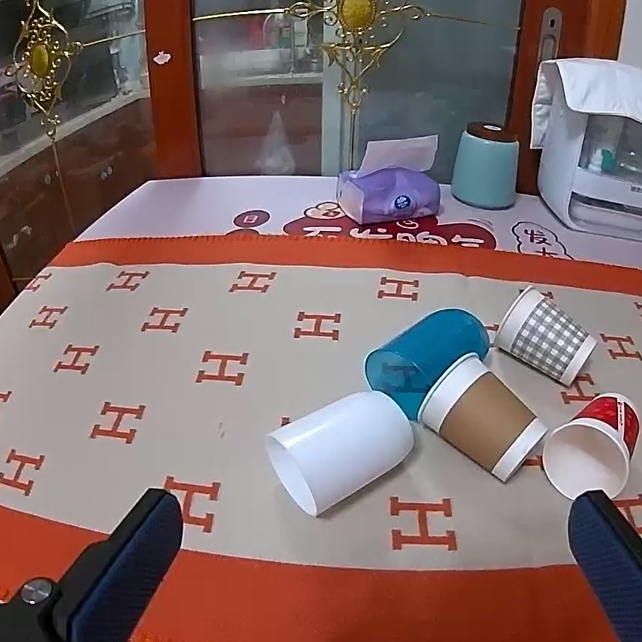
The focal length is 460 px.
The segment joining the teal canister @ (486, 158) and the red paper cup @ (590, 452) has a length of 54.3 cm.
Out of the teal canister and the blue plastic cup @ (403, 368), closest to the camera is the blue plastic cup.
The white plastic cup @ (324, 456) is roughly 6.1 cm across.
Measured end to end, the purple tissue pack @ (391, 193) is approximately 16.0 cm.
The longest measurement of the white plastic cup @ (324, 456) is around 10.4 cm.
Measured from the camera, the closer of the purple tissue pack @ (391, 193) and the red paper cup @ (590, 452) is the red paper cup.
